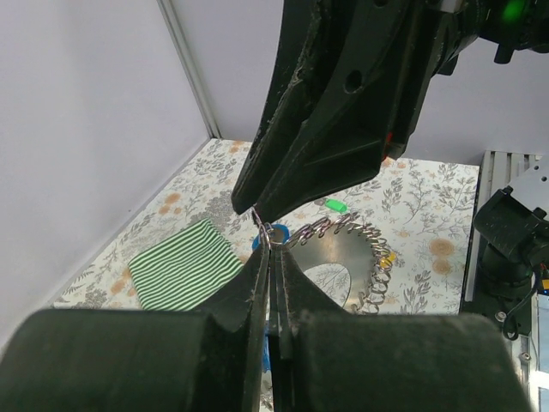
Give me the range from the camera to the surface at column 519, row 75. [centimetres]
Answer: Approximately 59.9 cm.
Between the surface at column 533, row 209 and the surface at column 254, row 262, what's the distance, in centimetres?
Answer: Approximately 42.7 cm.
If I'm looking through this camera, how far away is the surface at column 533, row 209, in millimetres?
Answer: Approximately 399 mm.
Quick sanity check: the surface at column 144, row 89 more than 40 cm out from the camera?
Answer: Yes.
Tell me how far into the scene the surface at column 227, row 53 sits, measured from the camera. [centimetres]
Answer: Approximately 83.4 cm.
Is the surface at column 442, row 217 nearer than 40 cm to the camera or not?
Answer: No.
